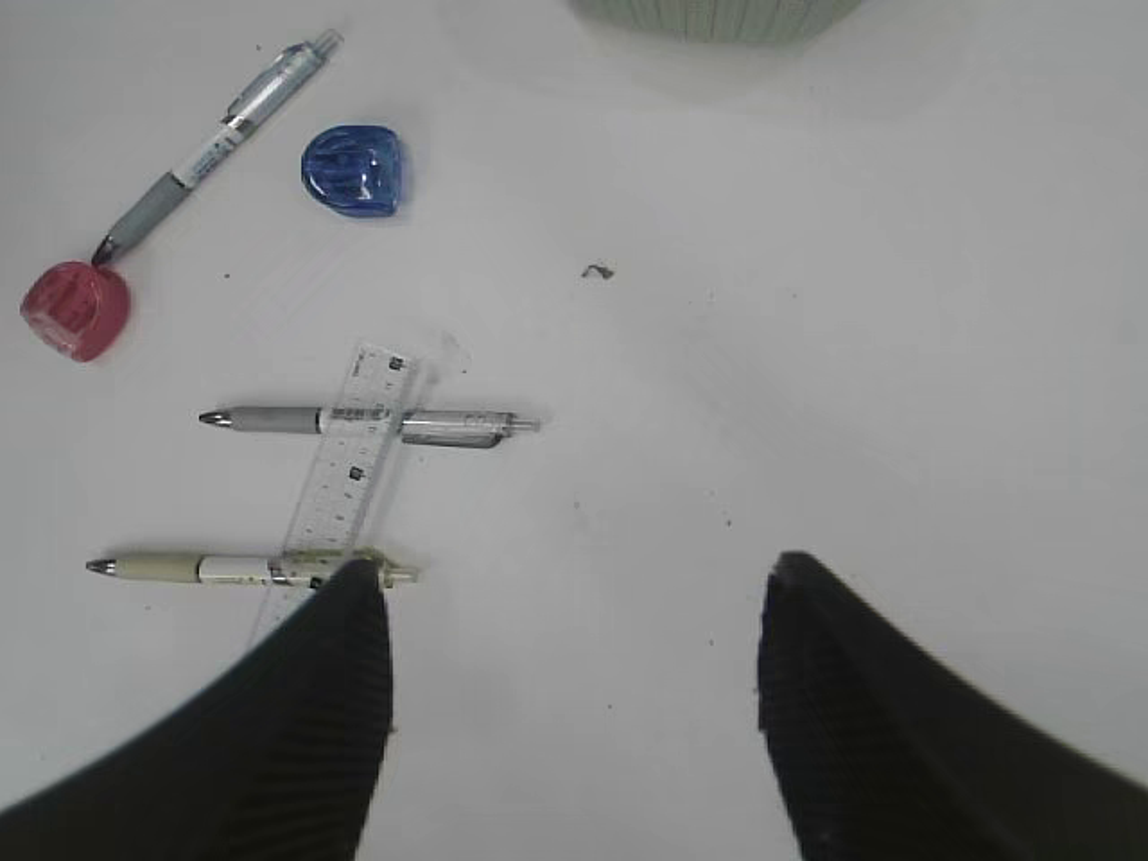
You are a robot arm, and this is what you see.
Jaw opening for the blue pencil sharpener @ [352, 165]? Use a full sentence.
From the image, the width of the blue pencil sharpener @ [352, 165] is estimated at 4.1cm.
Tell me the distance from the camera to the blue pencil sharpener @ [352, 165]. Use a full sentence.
The camera's distance to the blue pencil sharpener @ [352, 165] comes out to 37.6cm.
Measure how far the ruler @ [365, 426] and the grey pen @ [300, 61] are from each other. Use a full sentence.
The Euclidean distance from the ruler @ [365, 426] to the grey pen @ [300, 61] measures 16.3cm.
